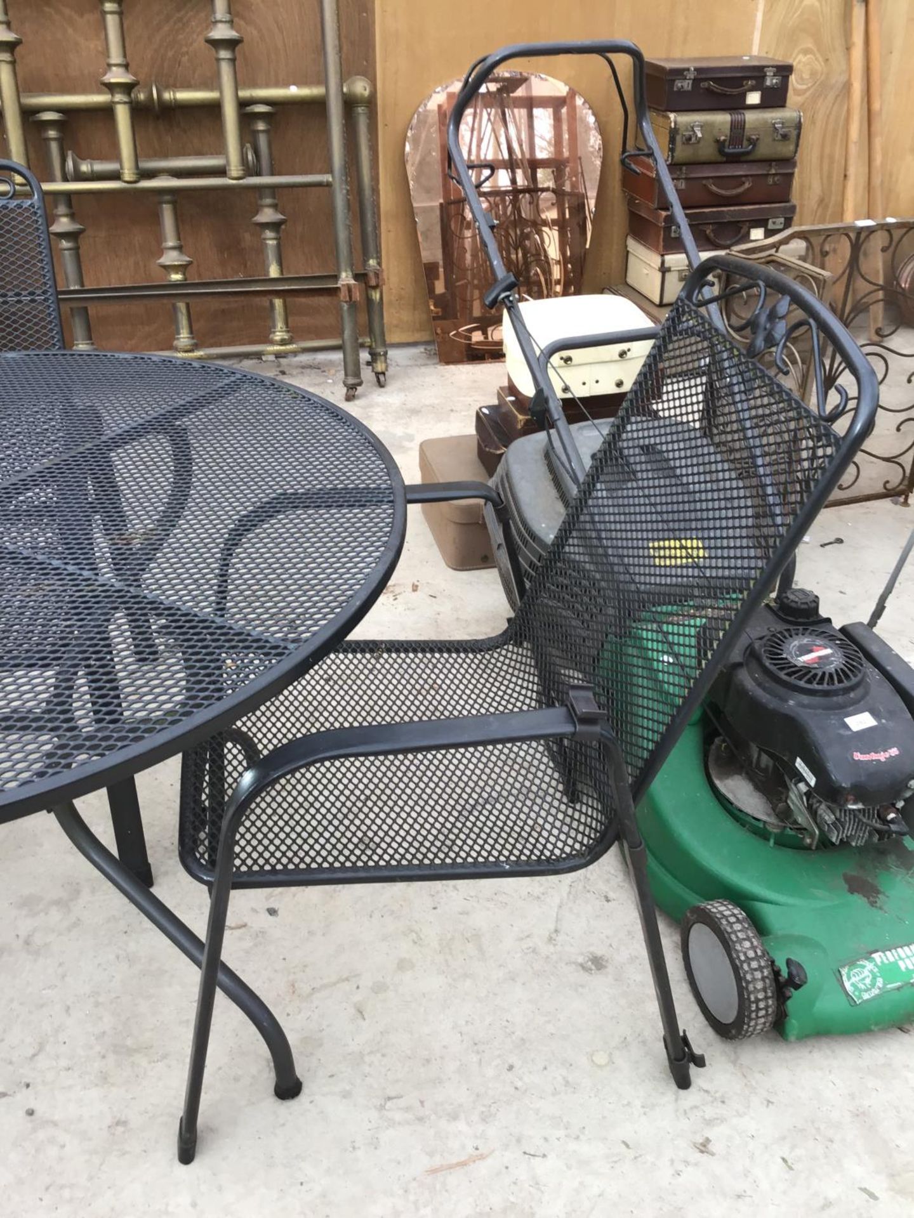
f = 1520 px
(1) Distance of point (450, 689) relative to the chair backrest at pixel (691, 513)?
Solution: I get 0.34 meters.
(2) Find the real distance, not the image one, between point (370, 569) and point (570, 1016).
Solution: Roughly 0.55 meters in a straight line.
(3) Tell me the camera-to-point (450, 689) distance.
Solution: Around 1.67 meters.
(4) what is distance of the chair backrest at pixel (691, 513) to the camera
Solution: About 1.52 meters from the camera.
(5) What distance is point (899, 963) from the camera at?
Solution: 1.57 meters or so.
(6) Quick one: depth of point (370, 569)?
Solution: I'd estimate 1.48 meters.
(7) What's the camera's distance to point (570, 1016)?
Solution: Roughly 1.65 meters from the viewpoint.
